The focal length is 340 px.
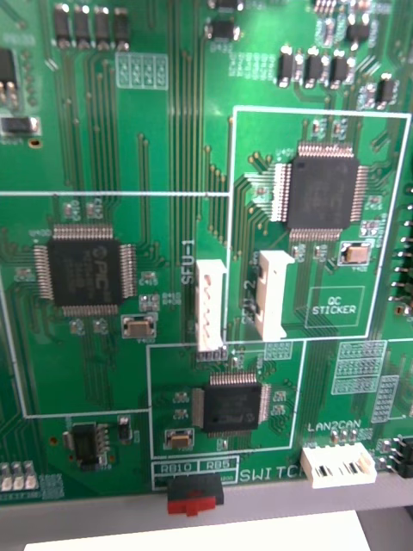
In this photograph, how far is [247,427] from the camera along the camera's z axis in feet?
0.199

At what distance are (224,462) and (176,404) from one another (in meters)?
0.017

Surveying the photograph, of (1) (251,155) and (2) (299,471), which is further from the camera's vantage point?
(2) (299,471)

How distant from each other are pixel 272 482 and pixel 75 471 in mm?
38

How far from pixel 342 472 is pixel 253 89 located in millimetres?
67

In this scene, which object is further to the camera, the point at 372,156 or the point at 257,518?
the point at 257,518

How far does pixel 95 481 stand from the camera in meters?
0.062

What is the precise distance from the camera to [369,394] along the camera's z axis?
63 mm

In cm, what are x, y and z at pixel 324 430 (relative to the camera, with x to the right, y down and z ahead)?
(2.4, 3.0, 6.4)

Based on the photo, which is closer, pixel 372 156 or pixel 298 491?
pixel 372 156

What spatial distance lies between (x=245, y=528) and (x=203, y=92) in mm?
275

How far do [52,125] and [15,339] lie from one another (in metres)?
0.031

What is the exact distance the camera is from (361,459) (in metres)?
0.064

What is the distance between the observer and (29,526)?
6.4 centimetres

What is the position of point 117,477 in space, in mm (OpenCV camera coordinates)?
(-16, 37, 62)

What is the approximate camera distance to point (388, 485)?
0.235ft

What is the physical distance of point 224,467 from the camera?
0.065 metres

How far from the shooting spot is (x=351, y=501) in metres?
0.072

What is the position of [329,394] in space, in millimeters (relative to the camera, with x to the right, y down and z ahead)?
(23, 22, 62)

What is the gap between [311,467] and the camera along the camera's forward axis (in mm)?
63

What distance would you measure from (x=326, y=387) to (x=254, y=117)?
4.7cm
